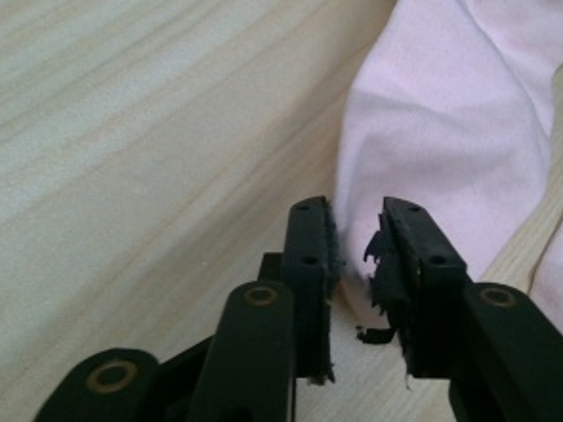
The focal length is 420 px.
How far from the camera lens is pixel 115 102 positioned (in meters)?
0.119

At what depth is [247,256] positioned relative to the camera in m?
0.120

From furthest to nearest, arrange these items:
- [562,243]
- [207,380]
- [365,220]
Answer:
[562,243], [365,220], [207,380]

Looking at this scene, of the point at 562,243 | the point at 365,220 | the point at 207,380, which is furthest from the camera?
the point at 562,243

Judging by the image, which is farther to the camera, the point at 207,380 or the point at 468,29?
the point at 468,29

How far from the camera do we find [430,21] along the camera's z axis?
0.118 meters

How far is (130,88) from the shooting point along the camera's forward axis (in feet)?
0.396

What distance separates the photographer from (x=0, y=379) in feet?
0.339

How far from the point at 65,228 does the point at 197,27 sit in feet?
0.227

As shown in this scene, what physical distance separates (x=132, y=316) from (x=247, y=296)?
0.054 meters

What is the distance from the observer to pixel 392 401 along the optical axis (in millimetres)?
122

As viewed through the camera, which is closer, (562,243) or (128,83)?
(128,83)

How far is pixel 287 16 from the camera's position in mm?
136

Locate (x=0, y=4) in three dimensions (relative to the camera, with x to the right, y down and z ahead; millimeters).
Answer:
(-74, -55, 117)

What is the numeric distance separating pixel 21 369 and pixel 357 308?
8.3 cm

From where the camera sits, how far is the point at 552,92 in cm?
15.7

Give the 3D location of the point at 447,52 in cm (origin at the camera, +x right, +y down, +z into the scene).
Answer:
(4.9, -4.7, 11.8)

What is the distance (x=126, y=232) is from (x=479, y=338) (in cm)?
9.0

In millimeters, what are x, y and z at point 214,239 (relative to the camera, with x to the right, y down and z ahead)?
(-18, 8, 119)

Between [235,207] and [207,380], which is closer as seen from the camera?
[207,380]

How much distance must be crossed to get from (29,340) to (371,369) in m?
0.091

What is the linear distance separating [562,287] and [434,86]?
8.3 cm

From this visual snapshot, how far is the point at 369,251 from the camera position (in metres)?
0.096
